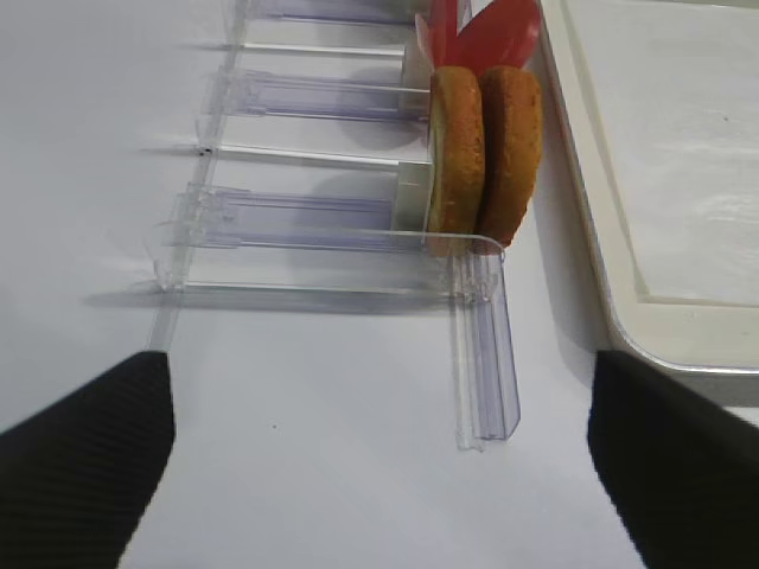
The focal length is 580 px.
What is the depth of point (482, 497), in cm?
26.5
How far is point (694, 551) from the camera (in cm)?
8.5
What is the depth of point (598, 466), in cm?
11.7
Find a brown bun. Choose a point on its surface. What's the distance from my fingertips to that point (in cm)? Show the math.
Where the fingertips would meet: at (385, 391), depth ≈ 12.1 cm
Brown bun: at (512, 109), depth ≈ 26.3 cm
Ahead = object depth − fingertip depth = 26.3 − 12.1 = 14.2 cm
Right of the fingertips ≈ 5.8 cm
Down from the fingertips ≈ -9.4 cm
Straight-line distance = √(ahead² + right² + down²) = √(14.2² + 5.8² + (-9.4)²) = 18.0 cm
